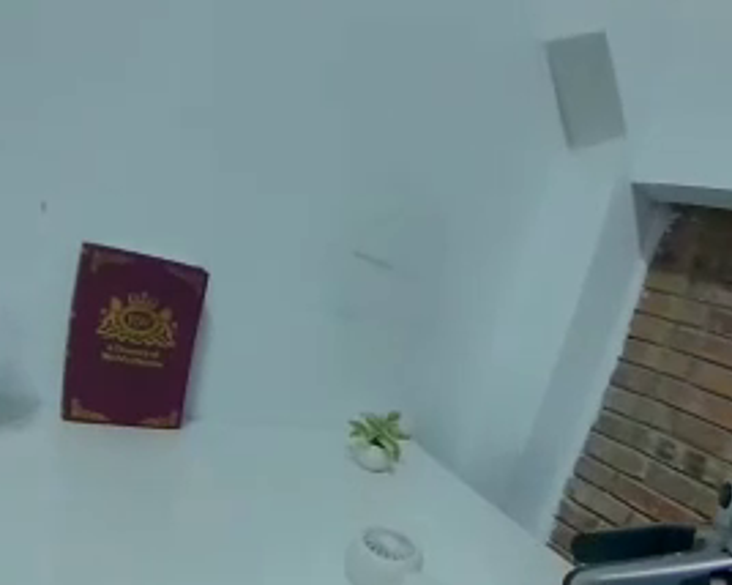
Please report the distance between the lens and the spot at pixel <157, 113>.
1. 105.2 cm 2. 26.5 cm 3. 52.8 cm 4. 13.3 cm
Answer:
3
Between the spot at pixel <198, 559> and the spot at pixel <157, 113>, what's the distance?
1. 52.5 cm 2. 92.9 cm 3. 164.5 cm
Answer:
1
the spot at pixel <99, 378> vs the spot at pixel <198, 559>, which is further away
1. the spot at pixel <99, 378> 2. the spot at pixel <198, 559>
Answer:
1
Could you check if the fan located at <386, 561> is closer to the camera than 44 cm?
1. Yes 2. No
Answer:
1
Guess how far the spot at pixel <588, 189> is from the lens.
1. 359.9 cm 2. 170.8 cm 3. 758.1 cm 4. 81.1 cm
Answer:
4
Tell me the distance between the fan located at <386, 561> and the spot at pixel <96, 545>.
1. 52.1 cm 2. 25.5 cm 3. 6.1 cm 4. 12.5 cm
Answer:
2
